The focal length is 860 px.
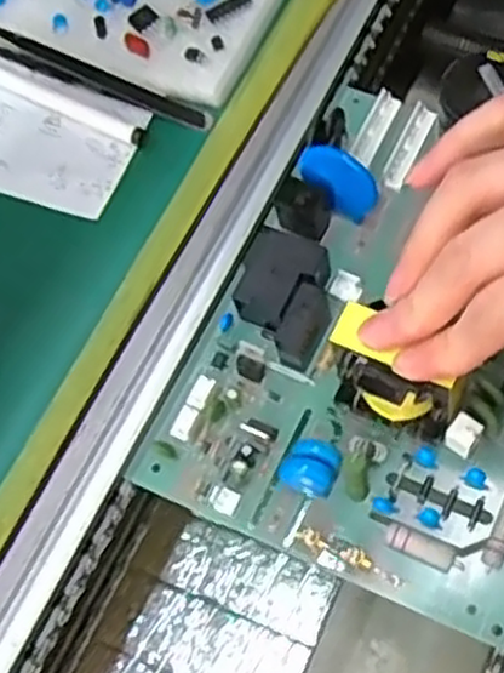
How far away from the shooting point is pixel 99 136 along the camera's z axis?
0.361m

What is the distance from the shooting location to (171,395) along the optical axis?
320mm

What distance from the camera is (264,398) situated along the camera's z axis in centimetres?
31.7

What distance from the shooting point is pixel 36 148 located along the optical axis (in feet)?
1.201

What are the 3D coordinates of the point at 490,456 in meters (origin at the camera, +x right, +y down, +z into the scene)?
(0.086, 0.043, 0.300)

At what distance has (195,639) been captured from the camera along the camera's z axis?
38.0 centimetres

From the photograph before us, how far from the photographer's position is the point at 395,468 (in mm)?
301

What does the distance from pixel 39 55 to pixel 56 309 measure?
11.2 centimetres

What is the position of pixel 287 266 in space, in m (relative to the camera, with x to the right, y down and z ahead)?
(0.014, -0.025, 0.316)

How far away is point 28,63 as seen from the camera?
1.249 feet

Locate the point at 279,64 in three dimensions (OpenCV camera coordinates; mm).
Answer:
(13, -111, 360)

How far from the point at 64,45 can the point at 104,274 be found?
4.08 inches

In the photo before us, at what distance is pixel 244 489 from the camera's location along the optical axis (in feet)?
0.998

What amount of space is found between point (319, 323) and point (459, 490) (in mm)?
82

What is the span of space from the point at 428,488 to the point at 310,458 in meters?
0.043

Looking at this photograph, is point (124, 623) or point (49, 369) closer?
point (49, 369)

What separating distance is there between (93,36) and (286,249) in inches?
5.19

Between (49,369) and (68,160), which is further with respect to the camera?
(68,160)

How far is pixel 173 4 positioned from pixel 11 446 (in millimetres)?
194

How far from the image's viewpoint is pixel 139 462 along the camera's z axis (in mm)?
314
